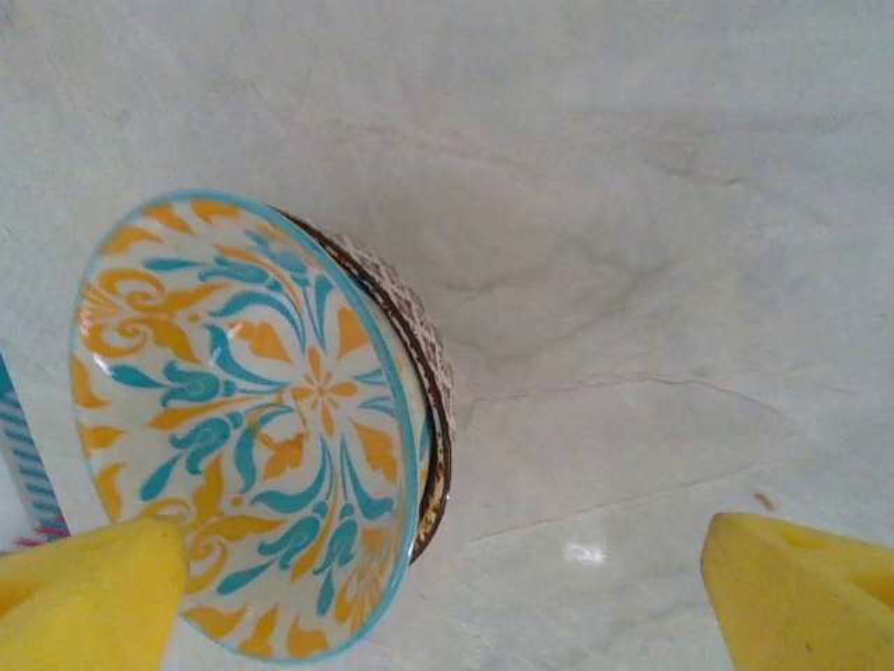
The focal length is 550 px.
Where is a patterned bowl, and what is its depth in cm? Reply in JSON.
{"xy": [238, 390], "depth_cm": 18.9}
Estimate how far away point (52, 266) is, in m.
0.257
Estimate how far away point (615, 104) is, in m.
0.152
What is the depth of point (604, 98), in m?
0.153
